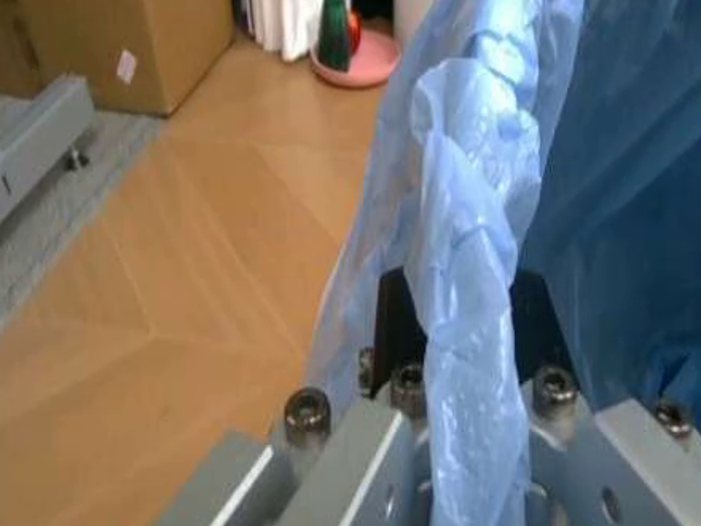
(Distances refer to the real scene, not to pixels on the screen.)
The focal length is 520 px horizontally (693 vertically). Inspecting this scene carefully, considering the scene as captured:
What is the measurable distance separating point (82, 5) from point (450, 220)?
1101 mm

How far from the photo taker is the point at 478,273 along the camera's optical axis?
3.50 inches

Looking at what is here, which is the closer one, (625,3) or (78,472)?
(625,3)

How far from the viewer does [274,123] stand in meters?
1.07

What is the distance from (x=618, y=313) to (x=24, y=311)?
76.9 centimetres

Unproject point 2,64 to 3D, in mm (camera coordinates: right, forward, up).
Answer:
(-687, 1105, 297)

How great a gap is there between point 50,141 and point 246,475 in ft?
3.18

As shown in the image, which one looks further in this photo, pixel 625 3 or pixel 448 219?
pixel 625 3

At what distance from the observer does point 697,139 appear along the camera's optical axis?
181mm

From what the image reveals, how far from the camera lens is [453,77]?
0.343ft

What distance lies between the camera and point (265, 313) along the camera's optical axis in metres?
0.74

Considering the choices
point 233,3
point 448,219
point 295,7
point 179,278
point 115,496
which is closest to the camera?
point 448,219

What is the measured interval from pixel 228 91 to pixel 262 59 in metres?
0.14

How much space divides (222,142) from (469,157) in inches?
38.47

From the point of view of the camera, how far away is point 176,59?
1.08 meters

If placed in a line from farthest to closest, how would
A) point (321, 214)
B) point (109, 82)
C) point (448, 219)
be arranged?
1. point (109, 82)
2. point (321, 214)
3. point (448, 219)

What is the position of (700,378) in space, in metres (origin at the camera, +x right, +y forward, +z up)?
(0.160, 0.219, -0.040)

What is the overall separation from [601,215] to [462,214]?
0.15 metres

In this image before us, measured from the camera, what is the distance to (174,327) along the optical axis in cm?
72.5

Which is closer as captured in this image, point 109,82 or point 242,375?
point 242,375

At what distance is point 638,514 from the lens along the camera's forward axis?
0.07m

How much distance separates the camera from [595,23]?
172 millimetres

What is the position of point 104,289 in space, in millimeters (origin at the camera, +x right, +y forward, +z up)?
(-347, 778, -28)
